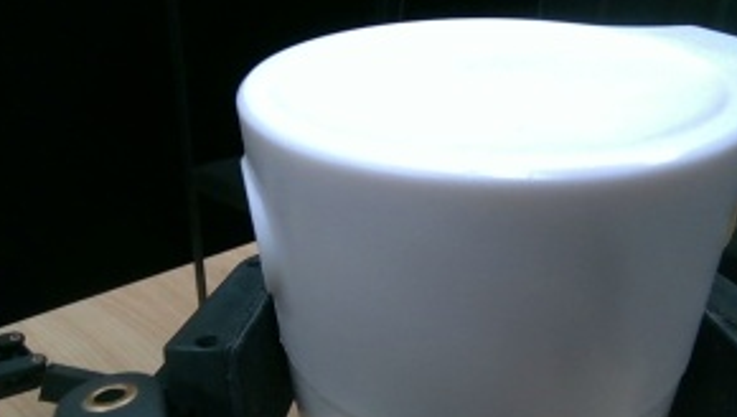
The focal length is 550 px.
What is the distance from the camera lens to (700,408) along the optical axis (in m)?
0.073

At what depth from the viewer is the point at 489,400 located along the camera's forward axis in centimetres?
5.9

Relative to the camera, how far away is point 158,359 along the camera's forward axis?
376 millimetres

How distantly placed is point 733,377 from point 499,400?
0.113 feet

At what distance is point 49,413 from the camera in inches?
12.98

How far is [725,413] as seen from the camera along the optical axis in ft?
0.223

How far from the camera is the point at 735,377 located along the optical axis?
0.066 m

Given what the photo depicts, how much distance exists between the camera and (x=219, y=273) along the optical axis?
48.9 cm

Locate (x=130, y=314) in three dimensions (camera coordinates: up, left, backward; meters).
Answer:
(-0.080, 0.177, -0.426)

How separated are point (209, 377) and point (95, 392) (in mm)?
14

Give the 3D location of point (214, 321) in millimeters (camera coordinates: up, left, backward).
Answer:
(-15, 20, -75)

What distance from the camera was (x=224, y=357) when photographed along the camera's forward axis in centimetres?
6.8

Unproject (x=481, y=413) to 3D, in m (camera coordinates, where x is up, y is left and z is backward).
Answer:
(-0.023, -0.013, -0.060)

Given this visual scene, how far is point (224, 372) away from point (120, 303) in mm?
411

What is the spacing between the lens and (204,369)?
69 mm
